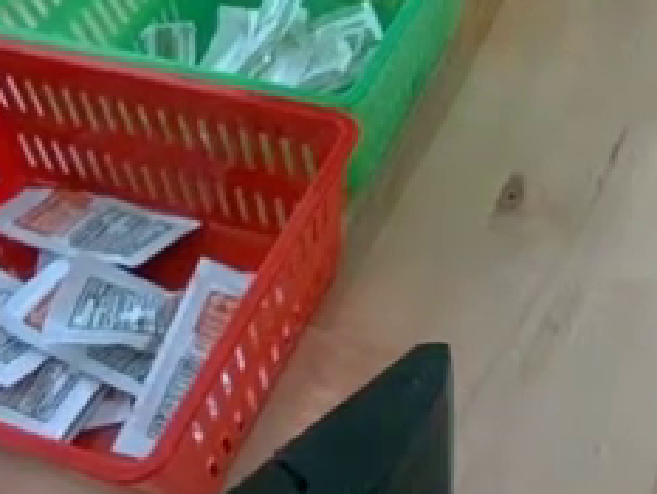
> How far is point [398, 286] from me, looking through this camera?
About 30.3 cm
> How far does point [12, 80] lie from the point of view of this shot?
About 32.0 cm
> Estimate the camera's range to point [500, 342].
About 28.4 cm
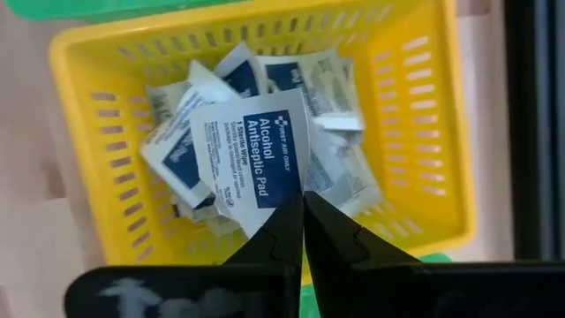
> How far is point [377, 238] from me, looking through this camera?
About 7.0 cm
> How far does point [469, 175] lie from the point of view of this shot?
About 11.7 cm
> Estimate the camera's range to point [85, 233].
About 16.1 cm
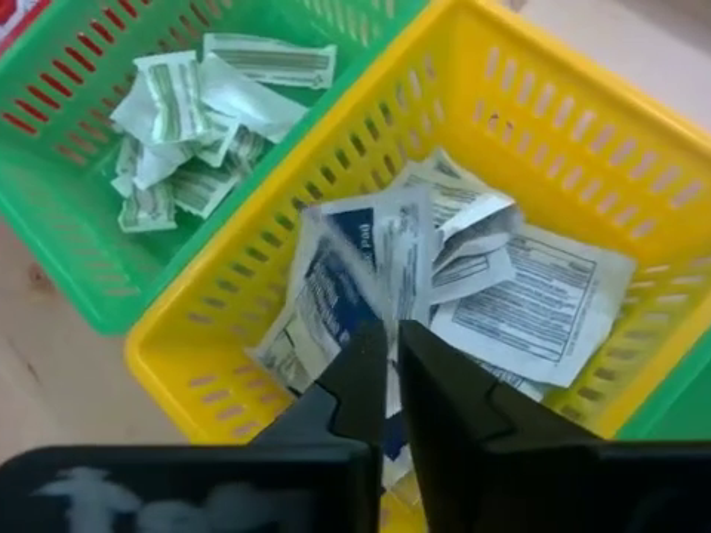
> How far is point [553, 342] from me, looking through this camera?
About 14.6 cm
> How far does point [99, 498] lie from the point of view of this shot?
About 3.6 cm
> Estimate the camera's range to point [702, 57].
About 18.2 cm
